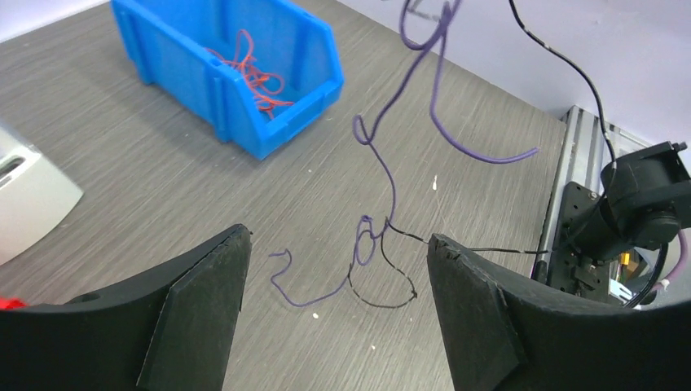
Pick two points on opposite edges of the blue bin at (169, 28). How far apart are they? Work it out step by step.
True span ≈ 25.3 cm
Edge pixels: (142, 79), (343, 79)
Apparent span = 343 - 142 = 201 px
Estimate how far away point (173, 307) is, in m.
0.081
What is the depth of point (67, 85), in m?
0.422
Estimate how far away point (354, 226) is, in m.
0.402
